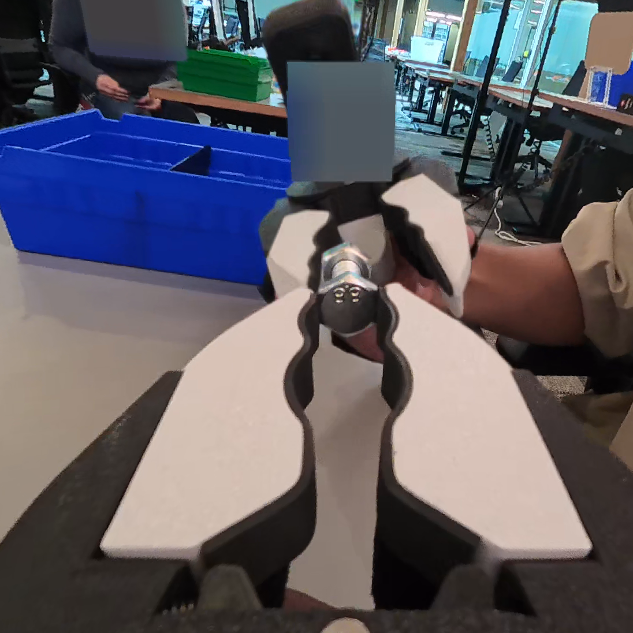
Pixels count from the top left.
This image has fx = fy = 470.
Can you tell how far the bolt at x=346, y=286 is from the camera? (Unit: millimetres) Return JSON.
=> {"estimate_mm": 128}
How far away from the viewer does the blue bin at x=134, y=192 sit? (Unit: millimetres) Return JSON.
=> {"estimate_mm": 417}
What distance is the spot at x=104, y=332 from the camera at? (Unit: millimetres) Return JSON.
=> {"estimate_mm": 371}
